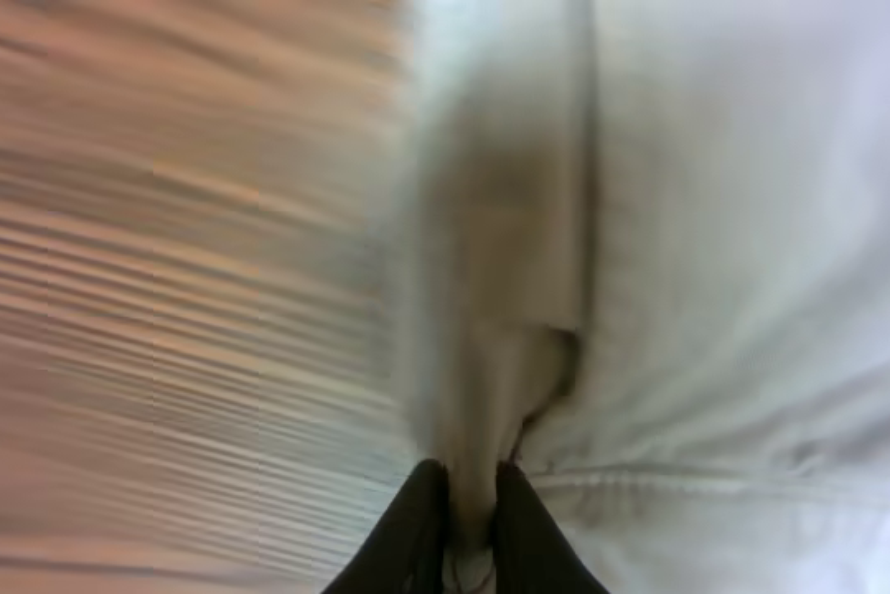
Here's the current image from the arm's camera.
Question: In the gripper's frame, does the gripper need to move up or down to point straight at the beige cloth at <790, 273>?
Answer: up

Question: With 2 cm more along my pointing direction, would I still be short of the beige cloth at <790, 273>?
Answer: yes

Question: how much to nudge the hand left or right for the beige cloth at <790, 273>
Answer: right 2.7 in

